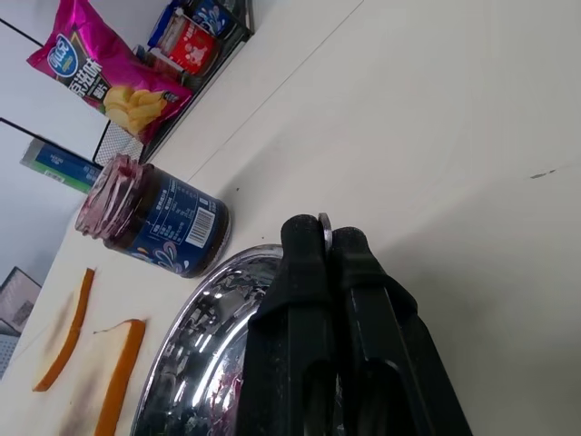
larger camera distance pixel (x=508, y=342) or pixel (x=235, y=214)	pixel (x=235, y=214)
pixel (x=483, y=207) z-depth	121mm
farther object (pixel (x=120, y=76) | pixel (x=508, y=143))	pixel (x=120, y=76)
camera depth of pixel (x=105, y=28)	460mm
